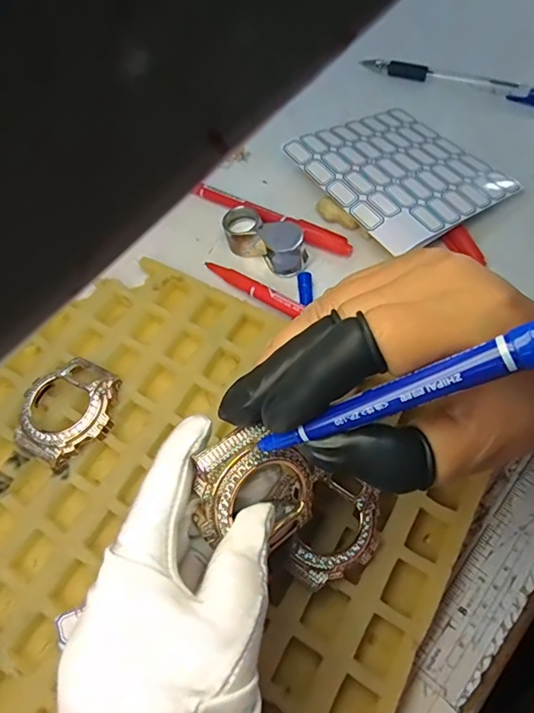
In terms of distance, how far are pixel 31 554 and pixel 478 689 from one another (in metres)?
0.21

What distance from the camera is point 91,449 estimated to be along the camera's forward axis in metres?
0.25

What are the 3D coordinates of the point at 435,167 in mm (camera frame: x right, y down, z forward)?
(111, -124, 311)

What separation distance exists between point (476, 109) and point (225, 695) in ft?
1.28

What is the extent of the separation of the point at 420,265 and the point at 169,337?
160 millimetres

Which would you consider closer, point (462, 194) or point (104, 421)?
point (104, 421)

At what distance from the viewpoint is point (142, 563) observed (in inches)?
5.80

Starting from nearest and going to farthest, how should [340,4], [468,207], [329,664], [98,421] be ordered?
[329,664] < [98,421] < [468,207] < [340,4]

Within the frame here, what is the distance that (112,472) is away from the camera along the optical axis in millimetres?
247

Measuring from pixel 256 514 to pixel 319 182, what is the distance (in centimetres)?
22.0

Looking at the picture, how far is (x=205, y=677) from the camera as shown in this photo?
0.13m

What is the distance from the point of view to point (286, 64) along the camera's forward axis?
780 mm

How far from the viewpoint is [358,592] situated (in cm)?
20.9

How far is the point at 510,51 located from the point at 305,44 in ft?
0.98

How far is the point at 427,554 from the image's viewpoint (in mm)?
222

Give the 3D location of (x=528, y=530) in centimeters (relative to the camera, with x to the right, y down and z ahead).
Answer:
(12.5, 8.3, 22.6)

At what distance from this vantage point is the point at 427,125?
343 millimetres

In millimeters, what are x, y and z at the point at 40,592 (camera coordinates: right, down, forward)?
(-104, 108, 217)

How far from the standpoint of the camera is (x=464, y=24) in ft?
2.14

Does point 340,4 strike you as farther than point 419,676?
Yes

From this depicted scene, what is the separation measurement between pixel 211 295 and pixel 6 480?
14.6 cm

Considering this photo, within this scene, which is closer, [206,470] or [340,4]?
[206,470]

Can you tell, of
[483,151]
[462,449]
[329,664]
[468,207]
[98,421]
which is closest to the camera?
[462,449]
